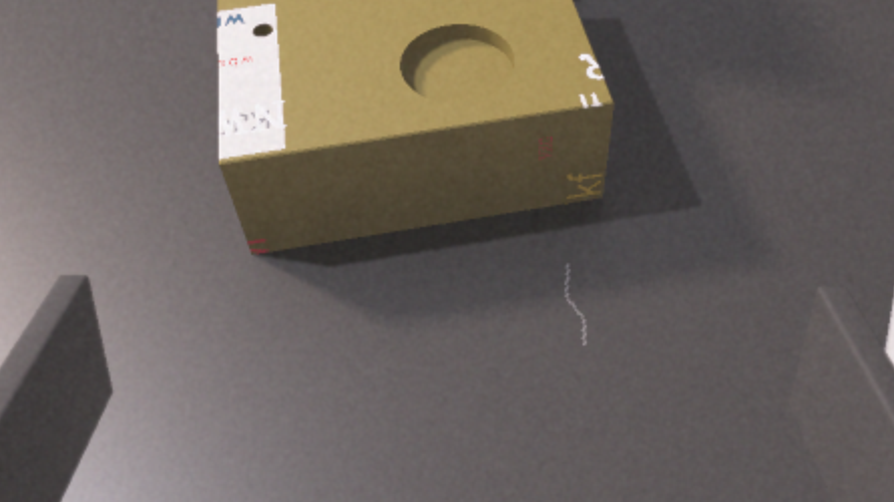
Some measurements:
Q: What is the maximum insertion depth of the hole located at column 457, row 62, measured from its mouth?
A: 0.2 inches
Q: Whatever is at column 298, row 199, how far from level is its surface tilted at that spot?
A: 90 degrees
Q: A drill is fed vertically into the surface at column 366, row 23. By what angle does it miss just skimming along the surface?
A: 90 degrees
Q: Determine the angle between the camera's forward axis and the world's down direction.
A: 36 degrees
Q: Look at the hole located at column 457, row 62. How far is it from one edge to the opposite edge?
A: 1.3 inches
